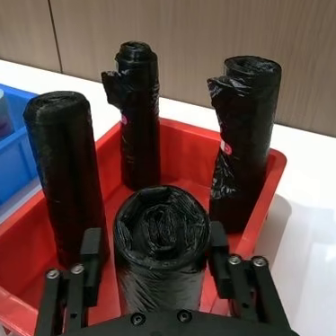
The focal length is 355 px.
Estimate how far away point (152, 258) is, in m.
0.137
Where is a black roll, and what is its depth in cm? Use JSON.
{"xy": [162, 245], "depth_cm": 14.3}
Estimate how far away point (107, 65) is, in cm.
60.7
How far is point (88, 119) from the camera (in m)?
0.244
